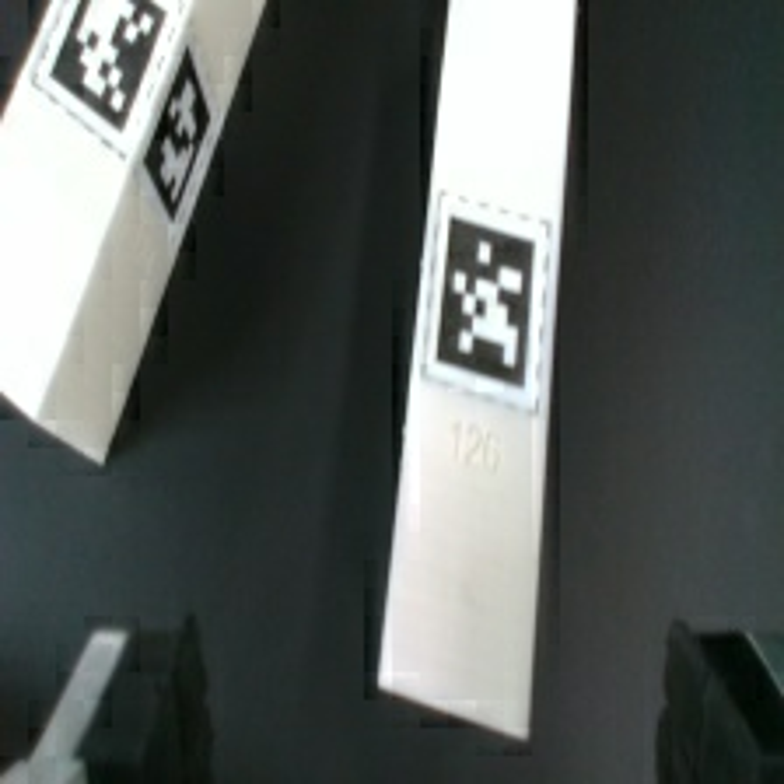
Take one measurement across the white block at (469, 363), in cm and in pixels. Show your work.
True size ≈ 3.0 cm
Opposite edges: (414, 360), (550, 369)
Apparent size = sqrt((550 - 414)^2 + (369 - 360)^2) = 136 px
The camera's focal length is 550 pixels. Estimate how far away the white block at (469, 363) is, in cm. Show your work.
Distance from the camera = focal length * true size / apparent size = 550 * 3.0 / 136 = 12.1 cm
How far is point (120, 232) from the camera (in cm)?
12.9
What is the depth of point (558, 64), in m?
0.134
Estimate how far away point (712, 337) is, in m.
0.158
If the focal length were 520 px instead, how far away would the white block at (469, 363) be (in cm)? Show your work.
Distance from the camera = focal length * true size / apparent size = 520 * 3.0 / 136 = 11.5 cm
